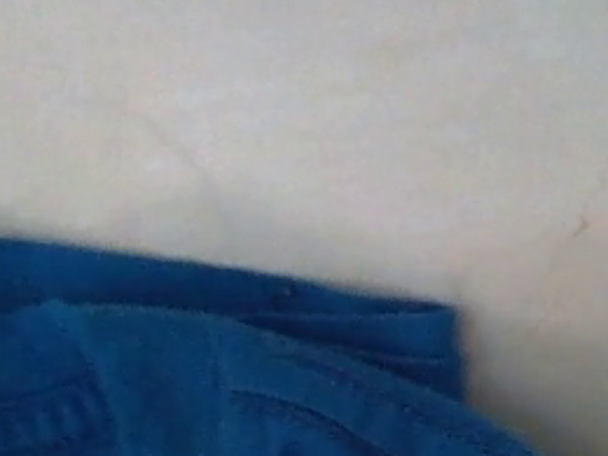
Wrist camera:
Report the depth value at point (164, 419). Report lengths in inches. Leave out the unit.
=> 5.6
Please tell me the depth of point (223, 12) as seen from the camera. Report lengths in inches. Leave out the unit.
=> 5.8
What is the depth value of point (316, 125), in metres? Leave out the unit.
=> 0.141
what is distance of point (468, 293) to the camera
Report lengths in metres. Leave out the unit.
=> 0.132
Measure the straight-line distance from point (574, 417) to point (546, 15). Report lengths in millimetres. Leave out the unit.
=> 55
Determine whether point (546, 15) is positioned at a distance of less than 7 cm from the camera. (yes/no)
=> No
